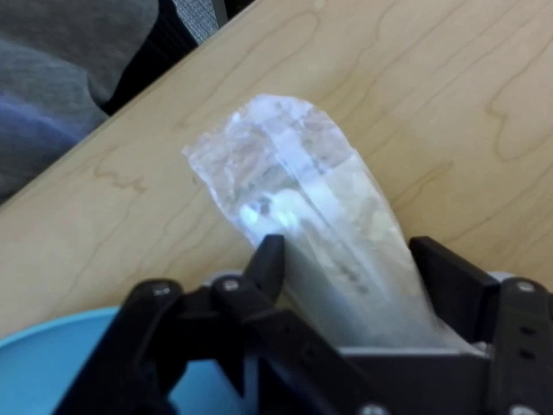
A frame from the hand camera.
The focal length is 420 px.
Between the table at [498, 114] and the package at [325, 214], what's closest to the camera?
The package
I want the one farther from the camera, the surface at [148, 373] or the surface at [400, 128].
The surface at [400, 128]
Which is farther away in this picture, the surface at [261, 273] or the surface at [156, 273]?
The surface at [156, 273]
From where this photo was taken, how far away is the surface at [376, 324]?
About 5.9 inches
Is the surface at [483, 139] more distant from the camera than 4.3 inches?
Yes
